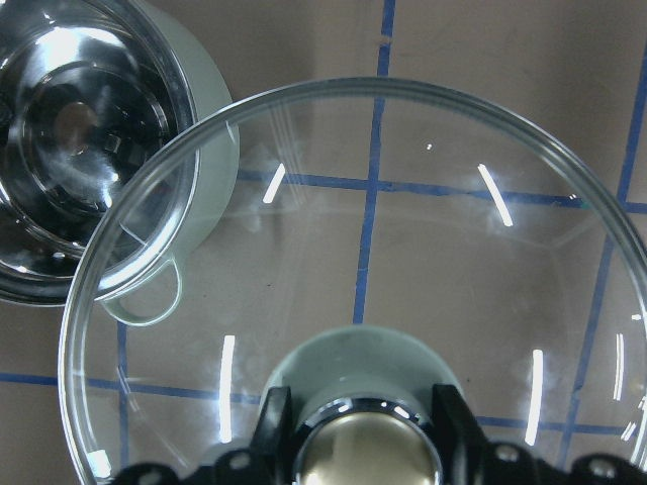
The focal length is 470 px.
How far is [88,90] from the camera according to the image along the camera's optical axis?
0.399 m

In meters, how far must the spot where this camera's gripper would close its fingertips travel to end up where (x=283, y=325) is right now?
0.325

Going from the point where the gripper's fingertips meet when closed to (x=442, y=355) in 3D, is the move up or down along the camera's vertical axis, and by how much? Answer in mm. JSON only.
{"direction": "down", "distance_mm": 59}

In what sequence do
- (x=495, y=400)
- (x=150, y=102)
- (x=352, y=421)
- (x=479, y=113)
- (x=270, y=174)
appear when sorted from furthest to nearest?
1. (x=495, y=400)
2. (x=270, y=174)
3. (x=150, y=102)
4. (x=479, y=113)
5. (x=352, y=421)

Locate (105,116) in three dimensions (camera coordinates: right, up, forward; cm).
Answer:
(-19.4, 10.7, 40.5)

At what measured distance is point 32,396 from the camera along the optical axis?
506mm

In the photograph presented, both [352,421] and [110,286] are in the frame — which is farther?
[110,286]

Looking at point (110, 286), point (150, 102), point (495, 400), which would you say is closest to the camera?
point (110, 286)

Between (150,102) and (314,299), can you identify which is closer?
(150,102)

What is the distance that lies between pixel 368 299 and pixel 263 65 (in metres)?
0.245

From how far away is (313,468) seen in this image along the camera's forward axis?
0.405ft

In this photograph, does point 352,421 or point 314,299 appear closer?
point 352,421

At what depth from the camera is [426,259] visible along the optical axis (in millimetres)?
459

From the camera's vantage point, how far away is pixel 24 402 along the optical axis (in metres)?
0.508

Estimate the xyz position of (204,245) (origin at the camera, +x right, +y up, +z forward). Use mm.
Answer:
(-124, -6, 463)

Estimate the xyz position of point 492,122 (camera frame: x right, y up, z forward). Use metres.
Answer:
(0.064, 0.046, 0.182)

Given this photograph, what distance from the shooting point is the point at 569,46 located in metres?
0.415

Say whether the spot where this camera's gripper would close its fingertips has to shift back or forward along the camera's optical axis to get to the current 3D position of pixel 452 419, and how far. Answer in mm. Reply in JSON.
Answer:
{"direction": "back", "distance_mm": 28}

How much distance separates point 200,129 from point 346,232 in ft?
0.915

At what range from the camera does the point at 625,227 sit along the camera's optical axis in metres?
0.179

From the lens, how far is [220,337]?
0.483 metres

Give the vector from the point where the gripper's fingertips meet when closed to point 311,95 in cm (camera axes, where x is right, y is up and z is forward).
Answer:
(-1.8, 11.8, 2.8)

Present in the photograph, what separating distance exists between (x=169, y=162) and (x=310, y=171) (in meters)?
0.263

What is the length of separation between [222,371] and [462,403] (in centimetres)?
39.3

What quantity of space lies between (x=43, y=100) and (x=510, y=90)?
16.15 inches

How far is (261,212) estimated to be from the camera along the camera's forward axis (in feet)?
1.494

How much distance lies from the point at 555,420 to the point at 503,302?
0.477 feet
